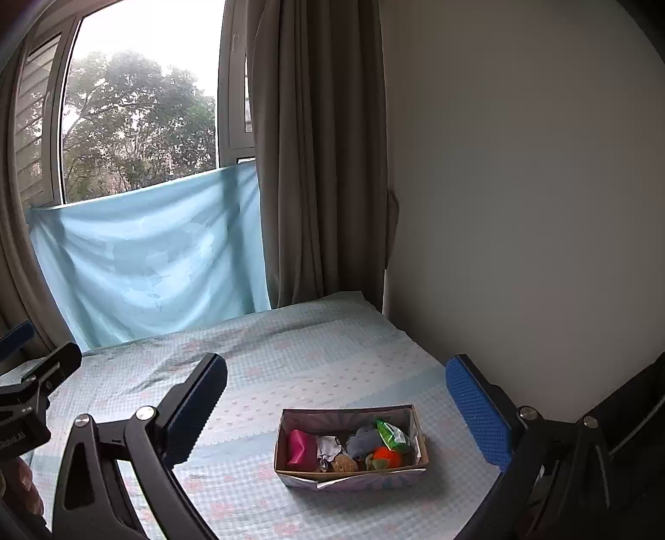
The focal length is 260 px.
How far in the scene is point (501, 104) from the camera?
500mm

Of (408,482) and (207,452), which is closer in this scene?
(408,482)

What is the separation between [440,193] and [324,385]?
0.73 m

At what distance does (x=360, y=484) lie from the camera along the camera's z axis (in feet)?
1.35

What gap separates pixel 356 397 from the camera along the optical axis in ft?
2.24

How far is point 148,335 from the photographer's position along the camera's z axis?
108.0 centimetres

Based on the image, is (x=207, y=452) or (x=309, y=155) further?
(x=309, y=155)

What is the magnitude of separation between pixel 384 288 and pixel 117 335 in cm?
141.2

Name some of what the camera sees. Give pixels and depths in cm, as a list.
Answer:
- small patterned cardboard box (354,476): 39.3 cm
- pink pouch (301,447): 47.8 cm
- green packet (390,434): 49.1 cm
- bed (298,366): 80.7 cm
- brown curtain (316,160): 98.7 cm
- blue cloth (148,255): 98.0 cm

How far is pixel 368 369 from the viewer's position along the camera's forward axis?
78.5cm

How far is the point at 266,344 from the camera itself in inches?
35.09

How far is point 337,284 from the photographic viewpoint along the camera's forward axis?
1.25 m

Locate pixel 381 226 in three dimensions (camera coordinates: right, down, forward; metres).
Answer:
(0.215, -0.192, 1.127)

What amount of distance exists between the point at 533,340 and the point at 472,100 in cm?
71.9

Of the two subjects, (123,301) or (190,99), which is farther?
(123,301)

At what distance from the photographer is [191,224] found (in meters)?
1.03

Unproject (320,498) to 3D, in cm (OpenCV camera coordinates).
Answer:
(-2.6, 49.6, 41.0)

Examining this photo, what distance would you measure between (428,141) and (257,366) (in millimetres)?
972
